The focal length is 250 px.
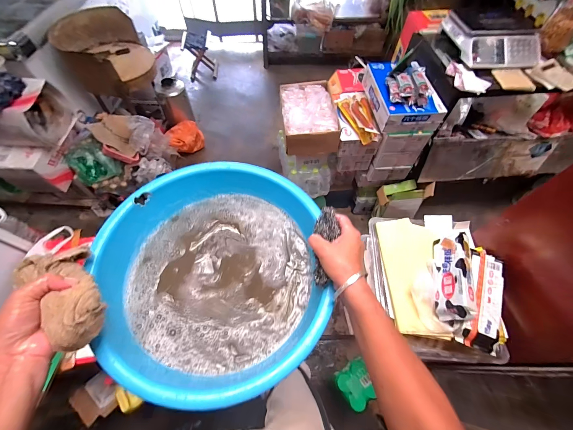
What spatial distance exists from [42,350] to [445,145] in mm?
1579

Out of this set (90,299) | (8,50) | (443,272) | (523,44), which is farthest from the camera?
(8,50)

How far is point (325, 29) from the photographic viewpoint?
227.8cm

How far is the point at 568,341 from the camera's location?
0.652 metres

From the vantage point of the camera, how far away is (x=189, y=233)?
0.481 metres

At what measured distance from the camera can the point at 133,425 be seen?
2.917ft

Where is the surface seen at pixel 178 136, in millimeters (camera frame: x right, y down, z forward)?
(-823, -599, 1938)

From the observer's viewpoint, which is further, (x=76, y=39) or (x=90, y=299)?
(x=76, y=39)

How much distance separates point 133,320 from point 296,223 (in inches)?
12.49

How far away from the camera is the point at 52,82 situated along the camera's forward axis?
143.4 cm

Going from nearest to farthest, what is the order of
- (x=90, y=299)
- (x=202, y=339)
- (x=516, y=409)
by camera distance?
(x=90, y=299) → (x=202, y=339) → (x=516, y=409)

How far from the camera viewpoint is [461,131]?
1.334 meters

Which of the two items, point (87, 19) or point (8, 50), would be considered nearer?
point (8, 50)

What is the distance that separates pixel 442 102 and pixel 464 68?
210 mm

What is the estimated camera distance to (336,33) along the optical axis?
236.0cm

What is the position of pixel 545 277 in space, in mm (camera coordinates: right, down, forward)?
(690, 166, 675)

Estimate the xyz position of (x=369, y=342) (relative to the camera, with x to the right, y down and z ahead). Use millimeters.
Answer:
(104, 161, 321)

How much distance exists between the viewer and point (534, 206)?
63.8 cm

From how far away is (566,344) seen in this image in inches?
25.89

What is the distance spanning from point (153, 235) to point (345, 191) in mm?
1398

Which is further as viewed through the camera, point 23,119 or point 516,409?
point 23,119

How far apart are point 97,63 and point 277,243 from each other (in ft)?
5.002

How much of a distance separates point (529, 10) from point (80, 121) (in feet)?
10.552
